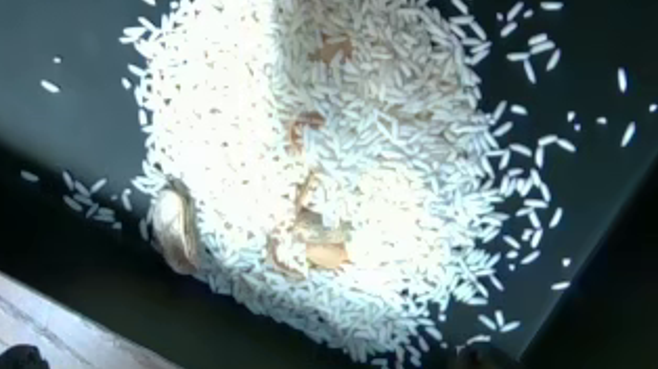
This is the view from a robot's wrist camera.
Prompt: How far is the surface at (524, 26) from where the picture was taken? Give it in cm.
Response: 20.9

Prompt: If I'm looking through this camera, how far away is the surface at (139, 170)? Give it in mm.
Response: 210

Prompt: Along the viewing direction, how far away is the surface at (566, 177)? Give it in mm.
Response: 221

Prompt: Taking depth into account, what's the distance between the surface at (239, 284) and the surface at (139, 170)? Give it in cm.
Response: 4.8

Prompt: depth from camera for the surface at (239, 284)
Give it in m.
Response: 0.219

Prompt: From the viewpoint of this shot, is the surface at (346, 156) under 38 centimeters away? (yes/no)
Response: Yes.

